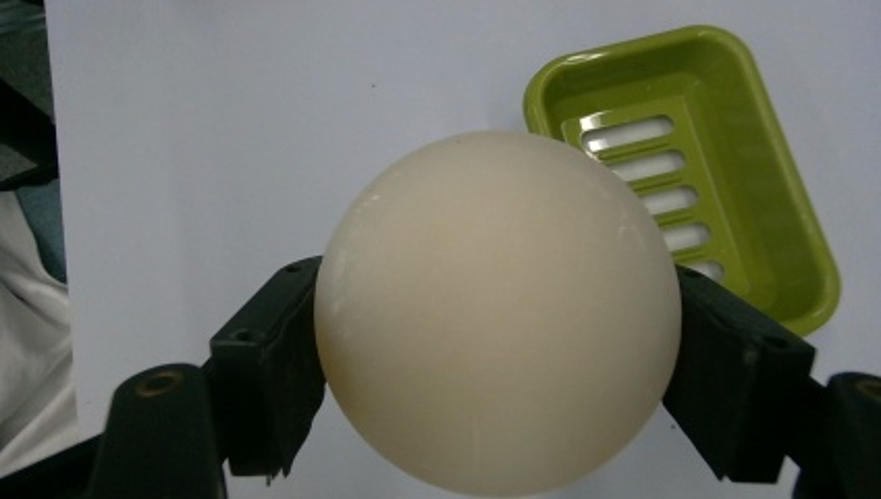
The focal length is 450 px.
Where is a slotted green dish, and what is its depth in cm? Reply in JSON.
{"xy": [695, 156], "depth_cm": 19.9}
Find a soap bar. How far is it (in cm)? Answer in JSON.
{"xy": [495, 312], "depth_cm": 7.2}
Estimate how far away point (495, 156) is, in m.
0.076
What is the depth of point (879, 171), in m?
0.201
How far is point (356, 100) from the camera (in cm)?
23.1
